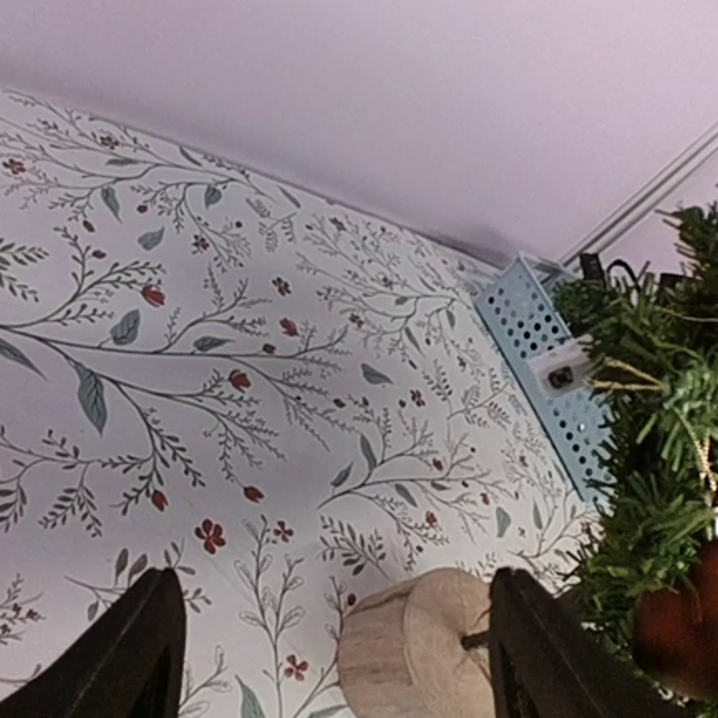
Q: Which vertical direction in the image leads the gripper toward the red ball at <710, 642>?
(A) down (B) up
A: A
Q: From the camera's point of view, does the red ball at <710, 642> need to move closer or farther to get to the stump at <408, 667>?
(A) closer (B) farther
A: B
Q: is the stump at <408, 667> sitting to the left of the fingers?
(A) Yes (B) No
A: B
